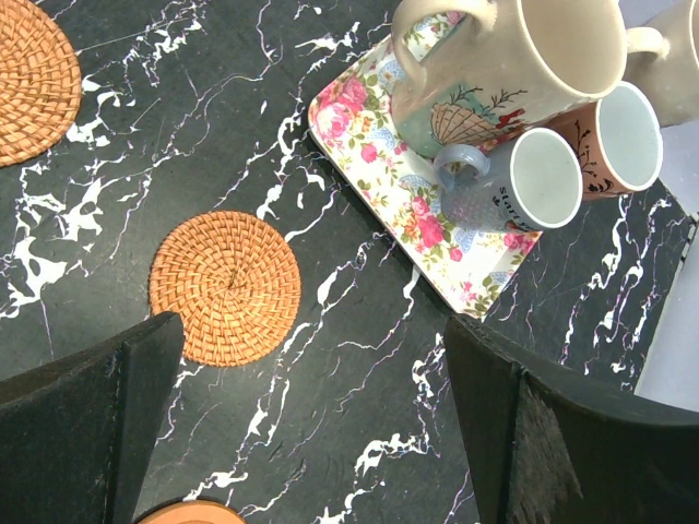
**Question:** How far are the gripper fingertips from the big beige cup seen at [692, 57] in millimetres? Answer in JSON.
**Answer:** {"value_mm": 352}

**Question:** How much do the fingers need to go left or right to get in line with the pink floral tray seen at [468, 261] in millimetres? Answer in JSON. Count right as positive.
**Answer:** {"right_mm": 121}

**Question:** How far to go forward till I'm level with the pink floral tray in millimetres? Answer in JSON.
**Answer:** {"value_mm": 173}

